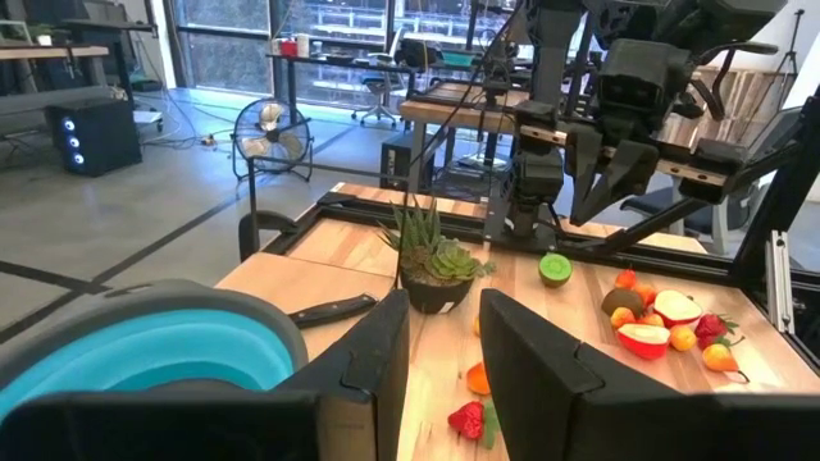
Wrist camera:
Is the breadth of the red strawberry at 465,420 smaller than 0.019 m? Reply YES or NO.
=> NO
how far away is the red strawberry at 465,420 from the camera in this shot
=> That's 15 in.
